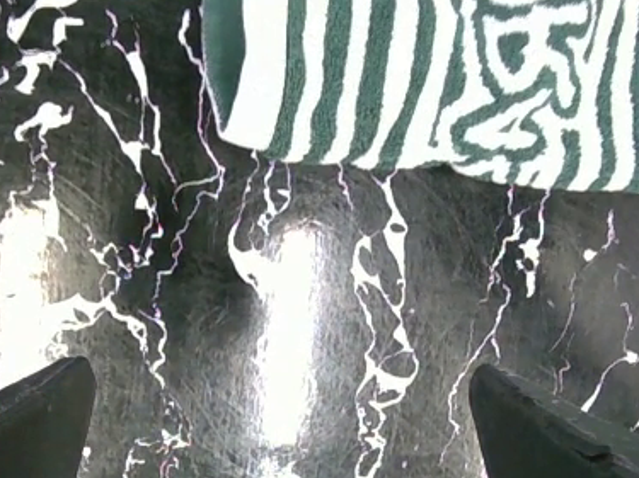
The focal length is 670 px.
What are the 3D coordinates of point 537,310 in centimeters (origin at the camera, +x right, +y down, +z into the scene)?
(10.2, 3.4, 31.4)

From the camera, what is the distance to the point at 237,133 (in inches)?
8.96

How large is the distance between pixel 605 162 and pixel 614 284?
2.95 inches

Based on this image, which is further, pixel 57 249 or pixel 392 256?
pixel 392 256

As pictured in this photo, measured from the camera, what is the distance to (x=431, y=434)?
1.001ft

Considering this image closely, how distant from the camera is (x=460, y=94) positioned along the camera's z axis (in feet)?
0.845

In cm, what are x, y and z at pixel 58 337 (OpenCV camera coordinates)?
(-10.6, 4.0, 26.3)

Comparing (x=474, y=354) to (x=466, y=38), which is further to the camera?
(x=474, y=354)

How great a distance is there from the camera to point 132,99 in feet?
0.871

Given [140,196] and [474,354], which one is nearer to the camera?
[140,196]

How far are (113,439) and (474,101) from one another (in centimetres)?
19.9

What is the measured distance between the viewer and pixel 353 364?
29.4 cm

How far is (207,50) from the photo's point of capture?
0.867ft

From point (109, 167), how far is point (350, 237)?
104 millimetres

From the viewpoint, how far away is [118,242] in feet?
0.876

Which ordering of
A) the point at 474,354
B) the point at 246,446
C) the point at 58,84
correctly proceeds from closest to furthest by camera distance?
the point at 58,84
the point at 246,446
the point at 474,354

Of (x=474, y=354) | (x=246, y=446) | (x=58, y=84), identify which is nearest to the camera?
(x=58, y=84)

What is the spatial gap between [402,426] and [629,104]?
16.9cm

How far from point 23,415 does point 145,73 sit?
7.33 inches

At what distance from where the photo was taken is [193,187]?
273 mm

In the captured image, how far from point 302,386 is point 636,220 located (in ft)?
0.586

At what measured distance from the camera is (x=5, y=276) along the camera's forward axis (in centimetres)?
25.7

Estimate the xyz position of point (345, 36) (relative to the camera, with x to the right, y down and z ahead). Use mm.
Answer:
(9, -72, 244)
